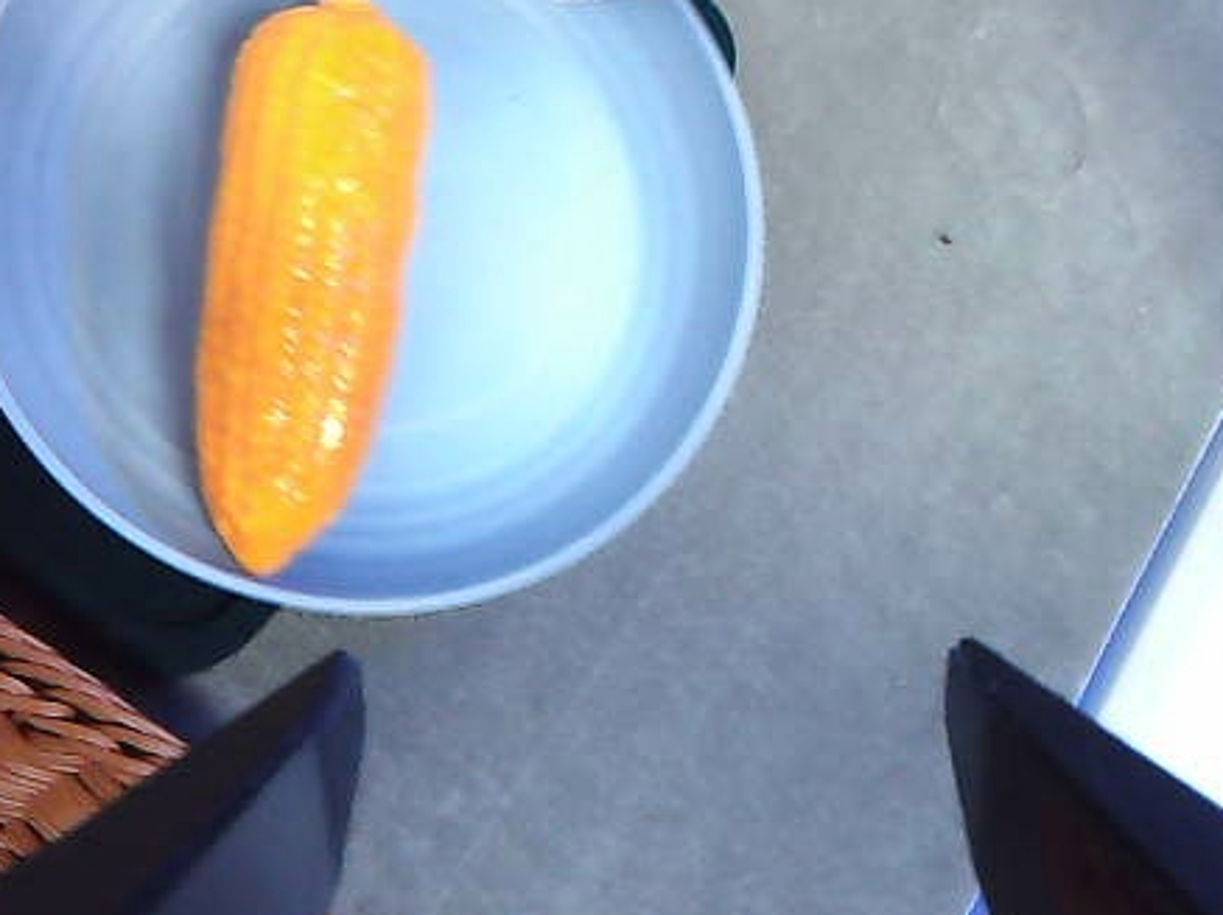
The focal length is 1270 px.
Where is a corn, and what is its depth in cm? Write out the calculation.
Location: (317, 194)
Edge pixels: (207, 271), (398, 297)
Apparent size = √((398 − 207)² + (297 − 271)²) = 193 px
Actual size ≈ 4.6 cm
Distance from the camera = focal length × actual size ÷ apparent size = 1270 × 4.6 ÷ 193 = 30.3 cm
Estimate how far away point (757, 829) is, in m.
0.382
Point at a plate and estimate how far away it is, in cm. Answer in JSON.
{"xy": [586, 270], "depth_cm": 37.3}
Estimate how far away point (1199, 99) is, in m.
0.504
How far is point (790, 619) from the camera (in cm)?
39.9
